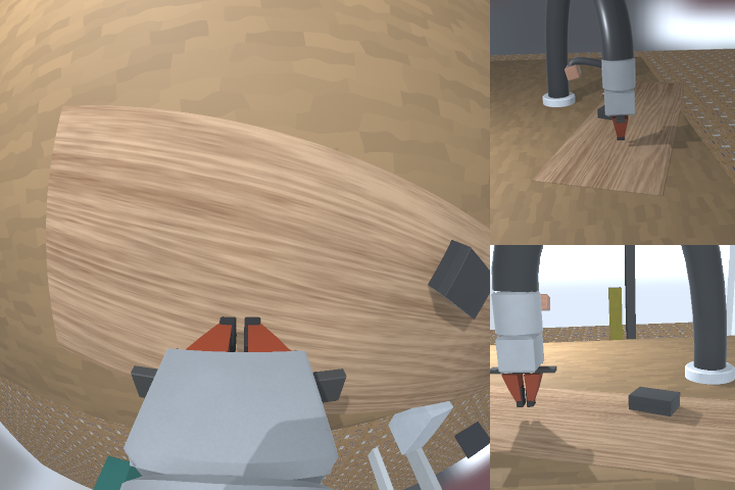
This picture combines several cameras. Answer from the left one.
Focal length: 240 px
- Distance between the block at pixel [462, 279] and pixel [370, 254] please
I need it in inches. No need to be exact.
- approx 3 inches
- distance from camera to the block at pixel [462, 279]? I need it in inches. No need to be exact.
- I'd estimate 5 inches.
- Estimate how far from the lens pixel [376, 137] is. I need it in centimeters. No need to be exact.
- Roughly 13 centimeters from the viewpoint.
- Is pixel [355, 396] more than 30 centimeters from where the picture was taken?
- No
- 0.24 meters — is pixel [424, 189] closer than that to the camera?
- Yes
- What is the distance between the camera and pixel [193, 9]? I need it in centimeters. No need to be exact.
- Pixel [193, 9] sits about 10 centimeters away.
